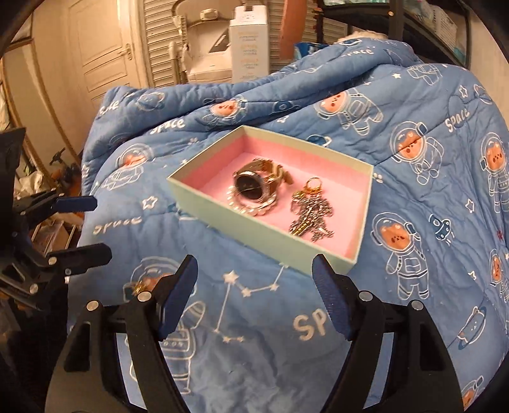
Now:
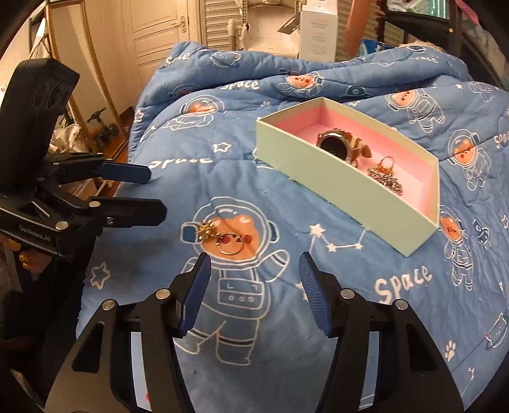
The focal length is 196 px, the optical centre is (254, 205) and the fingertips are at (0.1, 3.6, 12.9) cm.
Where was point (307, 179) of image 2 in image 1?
[222, 227]
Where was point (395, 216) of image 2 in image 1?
[305, 256]
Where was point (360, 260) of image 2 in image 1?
[276, 300]
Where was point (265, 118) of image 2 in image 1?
[175, 173]
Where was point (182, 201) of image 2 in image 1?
[120, 264]
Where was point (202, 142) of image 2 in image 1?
[133, 200]
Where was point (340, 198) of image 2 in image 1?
[253, 242]
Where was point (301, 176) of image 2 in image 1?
[216, 224]
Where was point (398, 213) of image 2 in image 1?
[306, 254]
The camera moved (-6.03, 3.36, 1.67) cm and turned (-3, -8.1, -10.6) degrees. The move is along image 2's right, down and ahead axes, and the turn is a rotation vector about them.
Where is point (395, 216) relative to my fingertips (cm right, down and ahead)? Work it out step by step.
Same point in image 1: (305, 256)
Lens distortion: too large to triangulate
Depth ≈ 13.0 cm
Right of the camera ≈ 11.6 cm
Down from the camera ≈ 0.9 cm
From the fingertips = (right, down, depth) - fingertips = (11.6, 0.9, 13.0) - (0.1, 3.6, 12.9) = (11.5, -2.7, 0.1) cm
Between the fingers? no
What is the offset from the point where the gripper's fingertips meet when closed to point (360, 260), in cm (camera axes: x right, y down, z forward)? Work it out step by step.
Same point in image 1: (276, 300)
Lens distortion: too large to triangulate
Depth ≈ 13.8 cm
Right of the camera ≈ 8.6 cm
Down from the camera ≈ 4.5 cm
From the fingertips = (right, down, depth) - fingertips = (8.6, 4.5, 13.8) - (0.1, 3.6, 12.9) = (8.5, 0.9, 0.9) cm
Between the fingers? no
